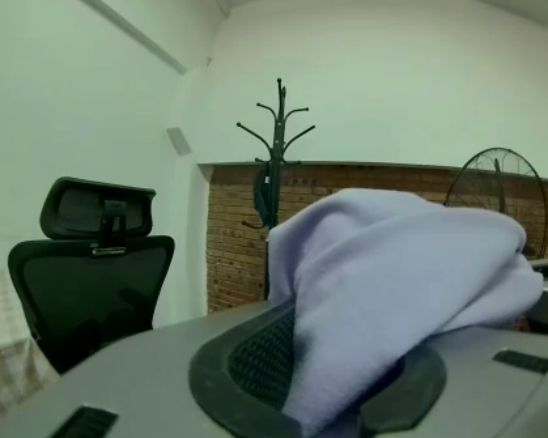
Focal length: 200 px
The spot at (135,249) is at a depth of 21.4 inches.
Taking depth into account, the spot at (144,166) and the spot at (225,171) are 22.8 inches apart.
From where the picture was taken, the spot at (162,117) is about 48.6 inches away.
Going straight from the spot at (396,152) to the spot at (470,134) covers 19.6 inches.
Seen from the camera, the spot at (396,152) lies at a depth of 36.4 inches.
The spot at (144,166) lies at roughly 46.6 inches from the camera.
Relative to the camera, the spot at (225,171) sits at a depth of 59.6 inches.
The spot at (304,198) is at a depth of 50.5 inches.
